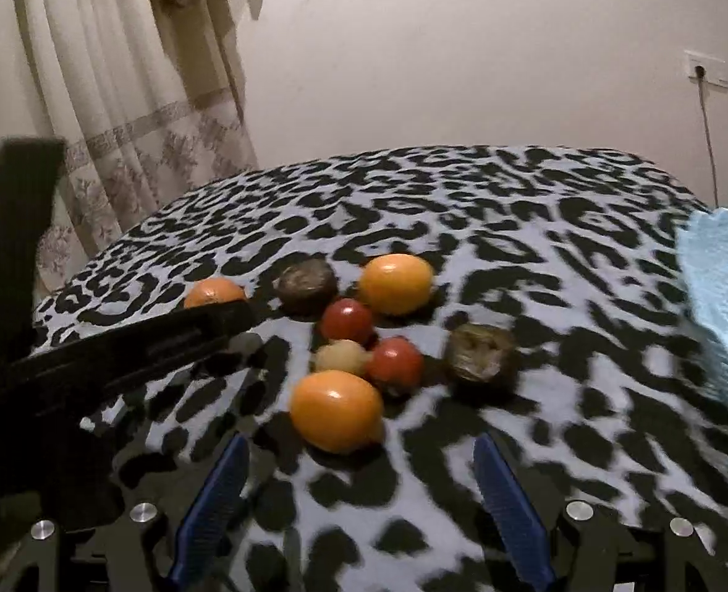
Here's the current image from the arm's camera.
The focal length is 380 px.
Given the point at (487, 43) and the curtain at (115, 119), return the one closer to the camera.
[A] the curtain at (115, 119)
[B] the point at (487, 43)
[A]
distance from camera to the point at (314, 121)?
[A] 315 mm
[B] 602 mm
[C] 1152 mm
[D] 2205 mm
[C]
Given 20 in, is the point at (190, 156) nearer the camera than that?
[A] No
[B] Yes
[A]
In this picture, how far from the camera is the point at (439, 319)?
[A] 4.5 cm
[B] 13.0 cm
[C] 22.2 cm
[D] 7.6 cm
[C]
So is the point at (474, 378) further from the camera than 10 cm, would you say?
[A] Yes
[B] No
[A]
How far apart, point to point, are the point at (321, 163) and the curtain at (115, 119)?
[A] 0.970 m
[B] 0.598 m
[B]
